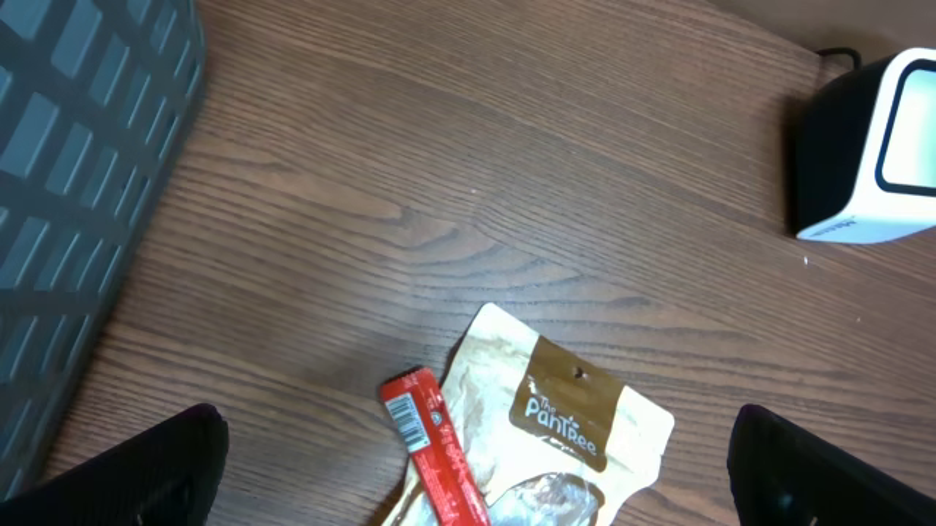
A person stands across from the camera looking straight at it. To that person, is the red stick packet at (x=411, y=393) on the right or left side of the tan PanTree pouch?
right
In the camera's view, would moving the gripper a little to the right bring it sideways nearer to the tan PanTree pouch?
yes
